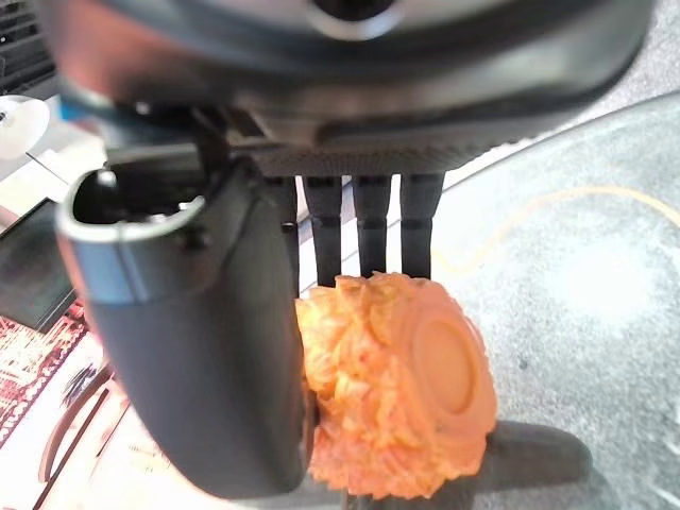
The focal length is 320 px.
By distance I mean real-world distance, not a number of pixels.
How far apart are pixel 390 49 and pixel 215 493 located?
0.292 feet

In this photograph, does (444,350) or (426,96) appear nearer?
(426,96)

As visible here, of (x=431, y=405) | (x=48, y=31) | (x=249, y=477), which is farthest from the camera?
(x=431, y=405)

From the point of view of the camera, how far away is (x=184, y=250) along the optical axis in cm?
4.3

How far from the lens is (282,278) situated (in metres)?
0.062

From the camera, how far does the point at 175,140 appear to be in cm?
4.7

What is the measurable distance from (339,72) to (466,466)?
0.113 m

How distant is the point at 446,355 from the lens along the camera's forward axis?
0.110 meters

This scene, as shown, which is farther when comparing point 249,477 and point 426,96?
point 249,477

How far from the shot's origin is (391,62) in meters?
0.045

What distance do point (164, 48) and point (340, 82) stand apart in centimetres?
2.4

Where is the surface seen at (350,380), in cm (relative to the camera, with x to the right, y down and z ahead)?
(0.3, 3.5, 9.6)

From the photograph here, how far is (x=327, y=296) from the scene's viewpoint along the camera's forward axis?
0.122 m

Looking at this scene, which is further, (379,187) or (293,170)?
(379,187)

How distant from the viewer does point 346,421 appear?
0.304 feet

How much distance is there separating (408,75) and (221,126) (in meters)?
0.030

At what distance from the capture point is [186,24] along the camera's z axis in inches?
1.64

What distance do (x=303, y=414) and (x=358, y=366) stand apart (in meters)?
0.024

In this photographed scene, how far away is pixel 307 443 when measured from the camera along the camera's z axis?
85 mm

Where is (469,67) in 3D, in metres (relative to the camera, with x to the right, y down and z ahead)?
(0.019, -0.028, 0.046)

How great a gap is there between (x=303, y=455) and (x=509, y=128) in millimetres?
88

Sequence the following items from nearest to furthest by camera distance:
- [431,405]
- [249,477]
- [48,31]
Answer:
[48,31] → [249,477] → [431,405]

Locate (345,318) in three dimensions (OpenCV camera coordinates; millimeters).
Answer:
(2, 18, 111)
